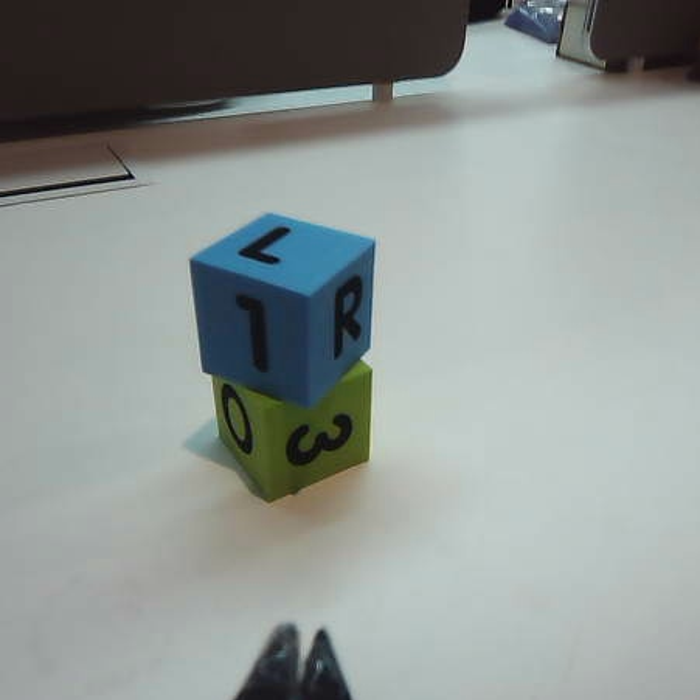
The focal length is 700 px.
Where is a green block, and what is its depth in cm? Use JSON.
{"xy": [289, 446], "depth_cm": 28.1}
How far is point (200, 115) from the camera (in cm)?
73.5
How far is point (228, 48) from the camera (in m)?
0.68
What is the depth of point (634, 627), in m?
0.25
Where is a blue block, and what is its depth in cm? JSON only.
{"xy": [283, 287], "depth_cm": 23.8}
